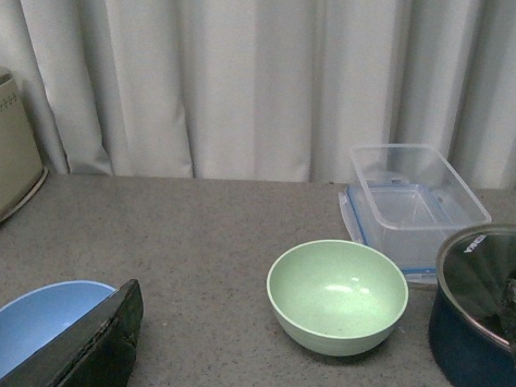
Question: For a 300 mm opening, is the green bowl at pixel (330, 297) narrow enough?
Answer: Yes.

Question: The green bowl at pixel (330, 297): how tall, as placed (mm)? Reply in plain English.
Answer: It stands 58 mm high.

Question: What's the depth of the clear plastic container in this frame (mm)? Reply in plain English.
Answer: It's about 654 mm away.

